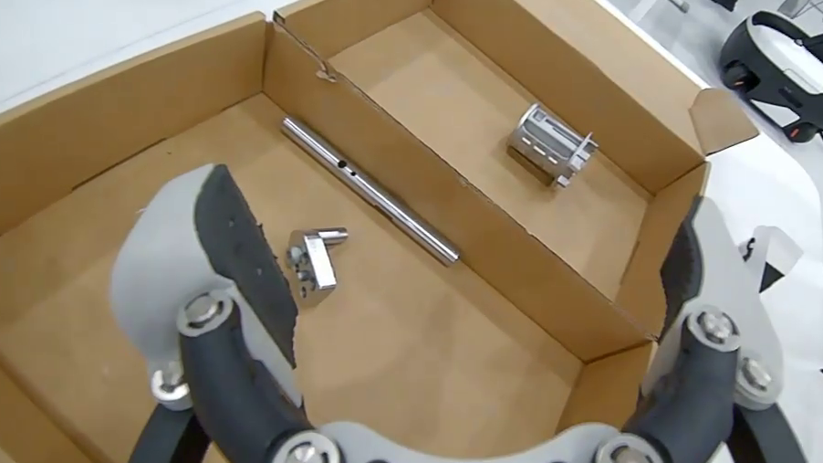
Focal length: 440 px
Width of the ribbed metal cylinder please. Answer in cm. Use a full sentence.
Edge to edge, the ribbed metal cylinder spans 4.2 centimeters.
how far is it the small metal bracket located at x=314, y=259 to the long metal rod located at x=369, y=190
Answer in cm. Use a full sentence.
The real-world distance between the small metal bracket and the long metal rod is approximately 6.9 centimeters.
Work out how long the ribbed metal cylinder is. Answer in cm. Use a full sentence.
The overall length of the ribbed metal cylinder works out to 6.4 centimeters.
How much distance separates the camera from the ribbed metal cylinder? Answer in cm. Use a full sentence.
Relative to the camera, the ribbed metal cylinder sits at a depth of 35.7 centimeters.
